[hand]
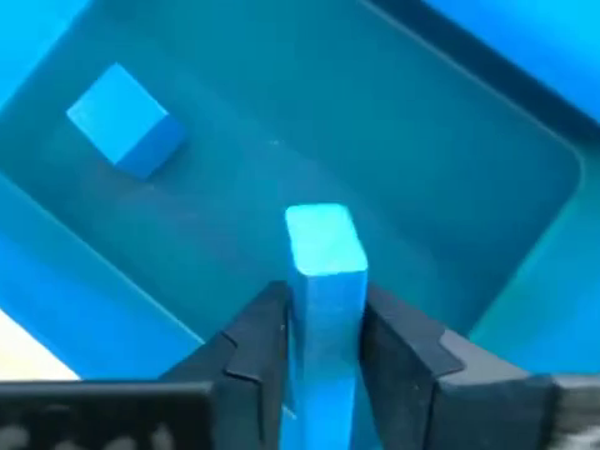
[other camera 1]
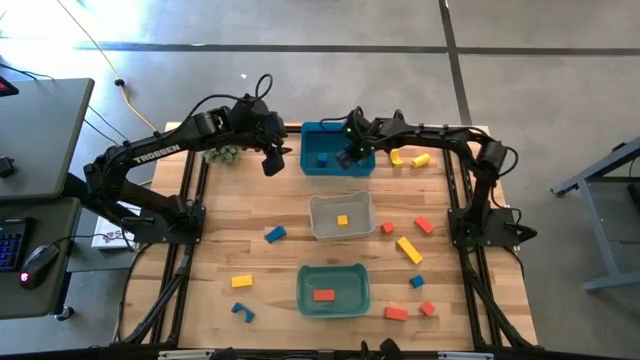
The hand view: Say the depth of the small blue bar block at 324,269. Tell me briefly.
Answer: Around 7.8 cm.
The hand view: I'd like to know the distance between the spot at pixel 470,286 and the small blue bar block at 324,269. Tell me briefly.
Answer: I'd say 12.8 cm.
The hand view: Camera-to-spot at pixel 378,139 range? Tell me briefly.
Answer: It's 19.2 cm away.
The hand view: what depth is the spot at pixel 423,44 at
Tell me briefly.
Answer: 19.6 cm, roughly.
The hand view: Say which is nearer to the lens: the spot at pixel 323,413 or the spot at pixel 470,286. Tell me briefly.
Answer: It looks like the spot at pixel 323,413 is nearer.
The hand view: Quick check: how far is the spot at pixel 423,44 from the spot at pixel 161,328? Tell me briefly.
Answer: About 17.7 cm.
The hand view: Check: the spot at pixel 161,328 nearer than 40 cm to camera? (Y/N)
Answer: Y
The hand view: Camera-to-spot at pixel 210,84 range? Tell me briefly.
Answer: Maybe 19.3 cm.
